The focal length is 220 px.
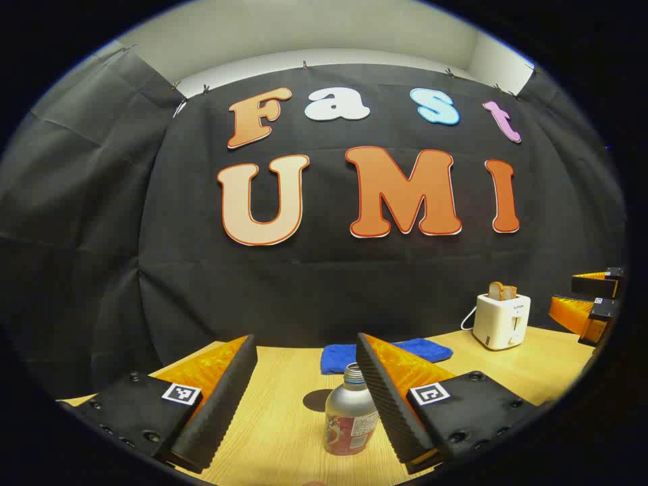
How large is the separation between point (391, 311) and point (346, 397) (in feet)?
1.532

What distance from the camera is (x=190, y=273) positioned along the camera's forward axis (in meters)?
0.586

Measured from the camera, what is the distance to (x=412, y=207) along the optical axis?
0.598 meters

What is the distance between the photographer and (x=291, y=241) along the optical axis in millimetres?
584

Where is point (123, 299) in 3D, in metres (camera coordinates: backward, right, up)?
(-0.463, -0.666, -0.214)

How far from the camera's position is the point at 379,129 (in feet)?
2.020

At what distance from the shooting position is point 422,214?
0.599 metres

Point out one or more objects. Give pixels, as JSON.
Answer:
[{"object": "wooden table", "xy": [283, 418]}]

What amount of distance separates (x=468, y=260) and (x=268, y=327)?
68.0 cm

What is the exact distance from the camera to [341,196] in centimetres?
59.6

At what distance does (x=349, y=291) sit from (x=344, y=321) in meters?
0.103

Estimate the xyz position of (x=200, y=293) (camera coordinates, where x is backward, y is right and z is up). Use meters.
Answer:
(-0.587, -0.387, -0.184)

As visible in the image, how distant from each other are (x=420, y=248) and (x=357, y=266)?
0.685ft

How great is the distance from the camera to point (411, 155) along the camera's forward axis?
61.5cm

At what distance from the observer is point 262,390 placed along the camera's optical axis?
333 mm

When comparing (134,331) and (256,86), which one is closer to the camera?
(134,331)
